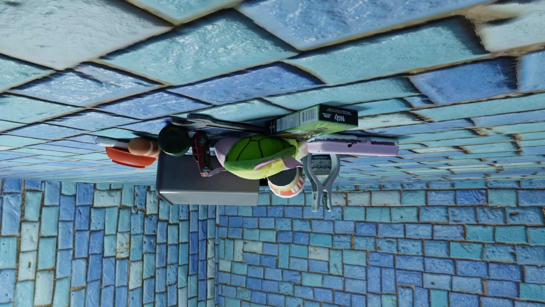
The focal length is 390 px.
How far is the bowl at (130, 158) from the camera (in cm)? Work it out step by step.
Opposite edges: (105, 149), (154, 161)
Real size ≈ 12.0 cm
Size in the image = √((154 − 105)² + (161 − 149)²) = 50 px
Depth = focal length × real size ÷ size in the image = 390 × 12.0 ÷ 50 = 93.6 cm
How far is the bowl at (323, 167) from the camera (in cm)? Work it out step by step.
Opposite edges: (311, 166), (339, 166)
Real size ≈ 8.7 cm
Size in the image = 339 − 311 = 28 px
Depth = focal length × real size ÷ size in the image = 390 × 8.7 ÷ 28 = 121.2 cm
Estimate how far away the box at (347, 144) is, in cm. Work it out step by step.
Opposite edges: (307, 143), (398, 147)
Real size ≈ 19.8 cm
Size in the image = √((398 − 307)² + (147 − 143)²) = 91 px
Depth = focal length × real size ÷ size in the image = 390 × 19.8 ÷ 91 = 84.9 cm
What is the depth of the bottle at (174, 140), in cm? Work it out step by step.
Opposite edges: (157, 140), (191, 140)
Real size ≈ 6.7 cm
Size in the image = 191 − 157 = 34 px
Depth = focal length × real size ÷ size in the image = 390 × 6.7 ÷ 34 = 76.9 cm
